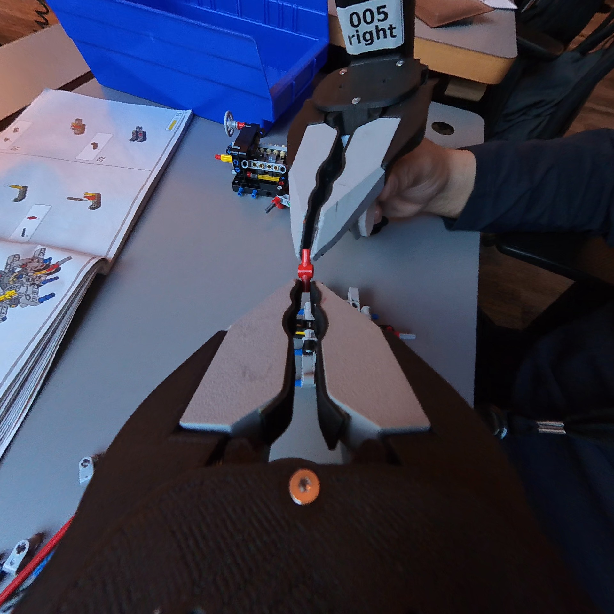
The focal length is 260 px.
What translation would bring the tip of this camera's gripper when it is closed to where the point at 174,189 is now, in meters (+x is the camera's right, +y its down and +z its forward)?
(-0.149, -0.117, 0.138)

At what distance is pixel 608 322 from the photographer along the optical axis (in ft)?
0.73

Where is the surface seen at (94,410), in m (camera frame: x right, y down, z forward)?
(-0.151, 0.074, 0.183)

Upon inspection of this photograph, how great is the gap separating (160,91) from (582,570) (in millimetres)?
614

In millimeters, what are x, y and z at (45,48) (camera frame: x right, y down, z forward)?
(-418, -413, 412)

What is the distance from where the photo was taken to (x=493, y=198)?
26.6 centimetres

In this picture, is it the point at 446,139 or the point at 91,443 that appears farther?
the point at 446,139

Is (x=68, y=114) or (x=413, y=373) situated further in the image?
(x=68, y=114)

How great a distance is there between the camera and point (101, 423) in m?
0.18

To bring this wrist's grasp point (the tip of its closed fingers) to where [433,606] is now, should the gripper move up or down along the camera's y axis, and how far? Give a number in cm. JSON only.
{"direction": "down", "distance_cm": 5.8}

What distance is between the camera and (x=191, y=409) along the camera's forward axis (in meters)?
0.07

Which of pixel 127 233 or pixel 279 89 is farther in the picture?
pixel 279 89

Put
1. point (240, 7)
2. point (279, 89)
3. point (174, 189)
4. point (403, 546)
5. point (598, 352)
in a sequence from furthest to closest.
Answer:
point (240, 7), point (279, 89), point (174, 189), point (598, 352), point (403, 546)

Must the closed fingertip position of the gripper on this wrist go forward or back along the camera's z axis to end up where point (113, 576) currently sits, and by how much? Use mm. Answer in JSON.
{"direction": "back", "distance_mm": 113}

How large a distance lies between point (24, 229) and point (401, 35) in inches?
13.78

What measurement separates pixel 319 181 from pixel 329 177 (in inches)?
0.75

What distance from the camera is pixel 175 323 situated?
0.715 ft

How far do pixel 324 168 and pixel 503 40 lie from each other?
1.619 feet

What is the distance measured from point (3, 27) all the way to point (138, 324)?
318.6 centimetres

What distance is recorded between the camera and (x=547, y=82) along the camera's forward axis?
68.2 centimetres

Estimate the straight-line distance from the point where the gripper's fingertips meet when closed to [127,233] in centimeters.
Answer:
21.2

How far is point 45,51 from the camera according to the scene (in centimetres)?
40.7

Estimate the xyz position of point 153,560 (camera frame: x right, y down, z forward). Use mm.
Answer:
(-24, 40, 41)

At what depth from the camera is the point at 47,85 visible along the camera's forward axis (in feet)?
1.20

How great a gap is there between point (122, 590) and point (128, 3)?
1.485 ft

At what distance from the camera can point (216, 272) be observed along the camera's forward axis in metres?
0.24

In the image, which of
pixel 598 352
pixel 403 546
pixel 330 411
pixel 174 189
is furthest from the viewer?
pixel 174 189
